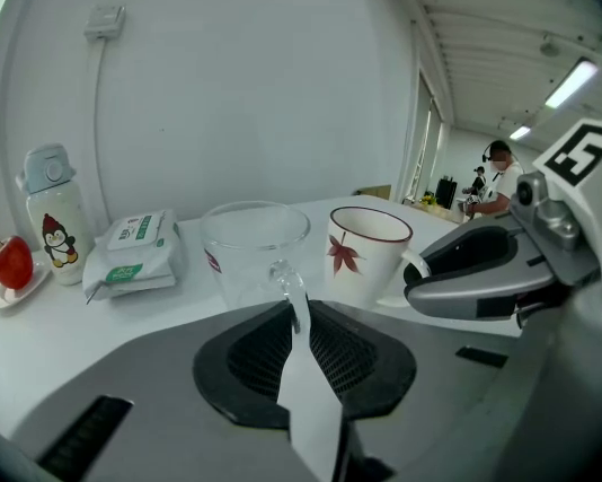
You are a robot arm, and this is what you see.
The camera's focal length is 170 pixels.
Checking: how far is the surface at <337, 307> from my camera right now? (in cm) Somewhere near 9.8 cm.
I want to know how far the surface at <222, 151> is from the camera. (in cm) The camera is 40.6 cm from the surface at <222, 151>.
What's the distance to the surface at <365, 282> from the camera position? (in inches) That's 5.7 in.
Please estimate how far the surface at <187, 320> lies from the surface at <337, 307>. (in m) That's roughly 0.154 m.
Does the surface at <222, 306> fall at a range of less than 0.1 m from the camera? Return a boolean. false
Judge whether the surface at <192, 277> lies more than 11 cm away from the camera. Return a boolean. true
